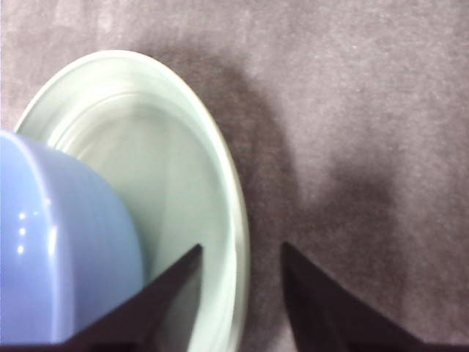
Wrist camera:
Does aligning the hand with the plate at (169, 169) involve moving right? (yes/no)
No.

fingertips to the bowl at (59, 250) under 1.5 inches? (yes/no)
No.

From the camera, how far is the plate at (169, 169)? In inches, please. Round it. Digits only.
6

